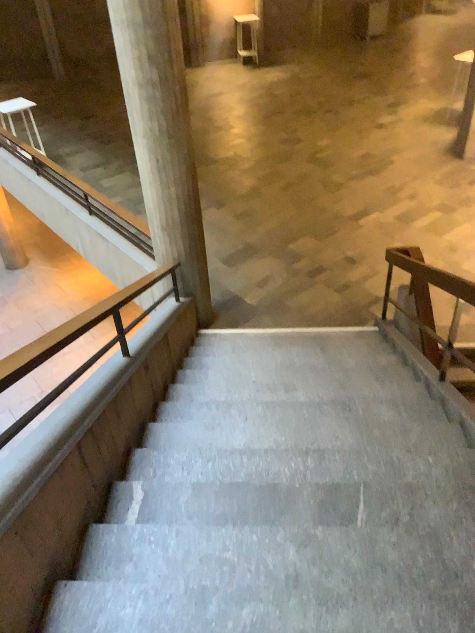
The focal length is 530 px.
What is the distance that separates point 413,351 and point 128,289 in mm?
2545

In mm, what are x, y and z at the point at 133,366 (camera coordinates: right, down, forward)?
(-614, 336, 3137)

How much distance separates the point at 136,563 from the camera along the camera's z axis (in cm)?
203

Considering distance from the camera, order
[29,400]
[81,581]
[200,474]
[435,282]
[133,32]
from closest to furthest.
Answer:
1. [81,581]
2. [29,400]
3. [200,474]
4. [435,282]
5. [133,32]

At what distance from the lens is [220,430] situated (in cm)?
319

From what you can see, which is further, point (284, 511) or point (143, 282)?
point (143, 282)

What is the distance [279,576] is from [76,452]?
37.7 inches

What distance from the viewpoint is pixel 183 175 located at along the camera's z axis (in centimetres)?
477

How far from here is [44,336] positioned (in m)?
2.20

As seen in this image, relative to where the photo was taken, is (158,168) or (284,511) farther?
(158,168)

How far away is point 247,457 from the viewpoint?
2.85 m

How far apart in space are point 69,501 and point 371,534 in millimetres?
1240

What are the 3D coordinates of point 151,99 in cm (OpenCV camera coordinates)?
(-71, -175, 436)

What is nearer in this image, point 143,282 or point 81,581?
point 81,581

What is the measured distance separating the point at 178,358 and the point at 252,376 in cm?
74

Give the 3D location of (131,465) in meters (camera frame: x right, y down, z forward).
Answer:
(-0.56, 0.83, 2.81)

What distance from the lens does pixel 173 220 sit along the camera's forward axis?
4.93 m

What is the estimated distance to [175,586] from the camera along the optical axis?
6.25 ft

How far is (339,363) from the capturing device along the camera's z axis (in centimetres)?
438

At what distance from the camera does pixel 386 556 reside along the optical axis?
2053mm

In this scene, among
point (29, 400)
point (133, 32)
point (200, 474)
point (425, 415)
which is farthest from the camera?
point (133, 32)

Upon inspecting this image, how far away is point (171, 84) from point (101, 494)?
3.30m

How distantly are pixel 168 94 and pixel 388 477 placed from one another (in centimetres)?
342
